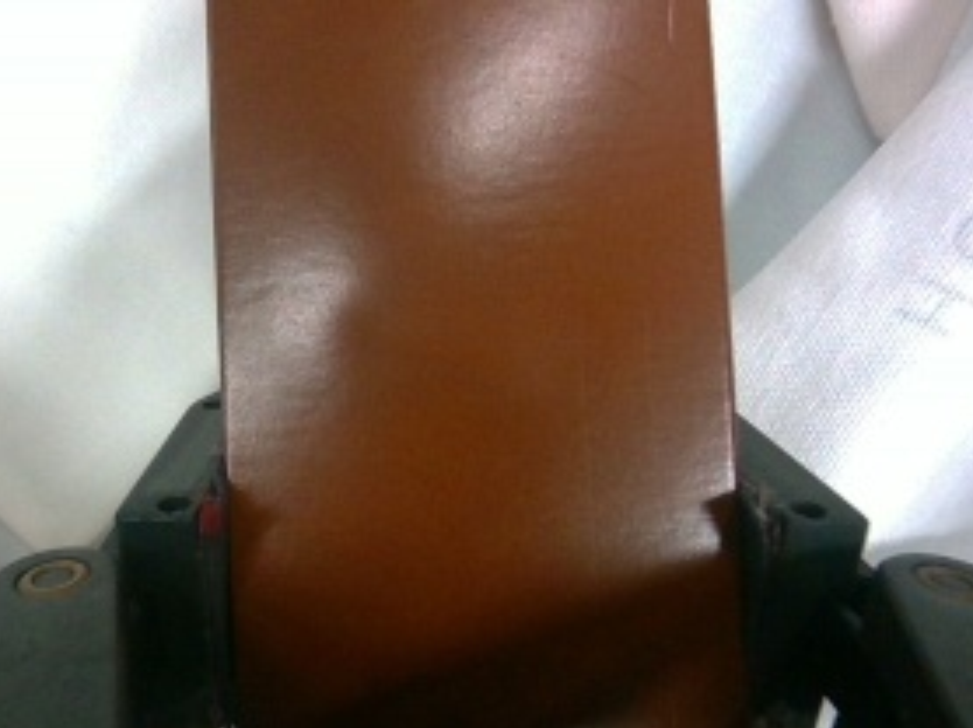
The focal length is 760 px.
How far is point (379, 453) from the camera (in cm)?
8.4
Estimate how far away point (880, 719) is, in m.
0.067
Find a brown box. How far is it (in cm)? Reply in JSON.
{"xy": [474, 390], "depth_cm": 8.4}
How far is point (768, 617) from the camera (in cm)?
7.6
